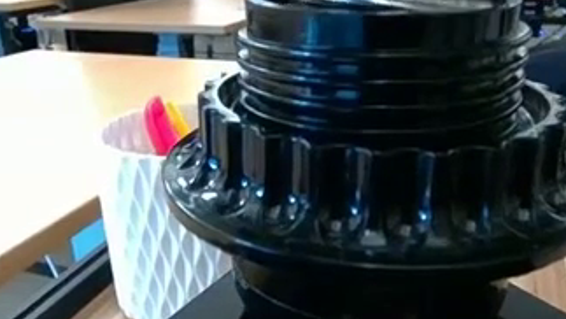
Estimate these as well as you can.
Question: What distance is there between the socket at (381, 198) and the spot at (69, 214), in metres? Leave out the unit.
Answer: 0.556

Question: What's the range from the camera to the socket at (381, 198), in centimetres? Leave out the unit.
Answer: 6.6

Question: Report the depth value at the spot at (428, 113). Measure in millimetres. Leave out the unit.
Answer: 68

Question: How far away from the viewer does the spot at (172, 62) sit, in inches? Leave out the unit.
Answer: 50.4

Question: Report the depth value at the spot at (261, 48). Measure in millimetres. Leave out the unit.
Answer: 72

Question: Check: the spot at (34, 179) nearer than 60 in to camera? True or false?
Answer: true

